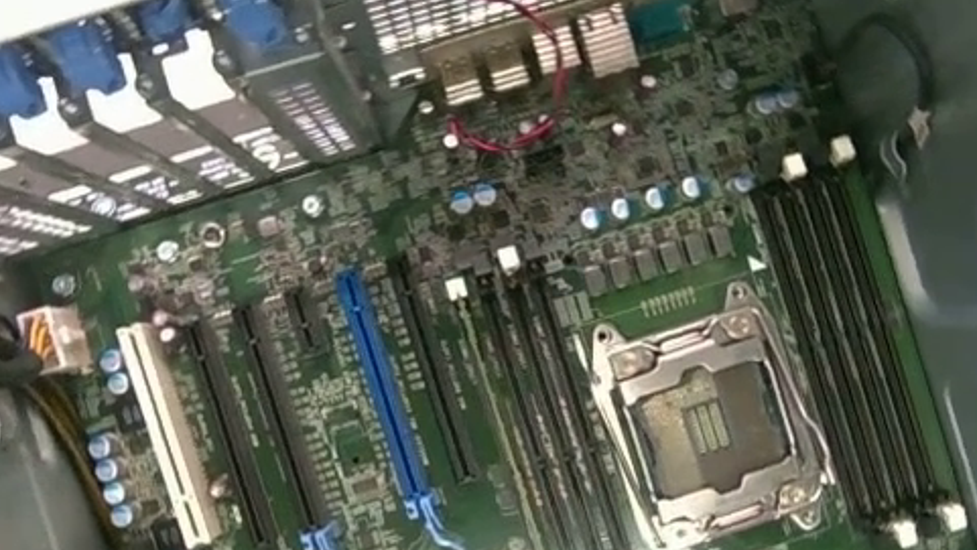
(1) With the motherboard located at (427, 388) as the reference, is the processor socket to its left or right in the image? Format: JSON
Solution: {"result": "right"}
(2) Quick check: is the processor socket too wide for fingers that open to 1.7in? Format: JSON
Solution: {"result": true}
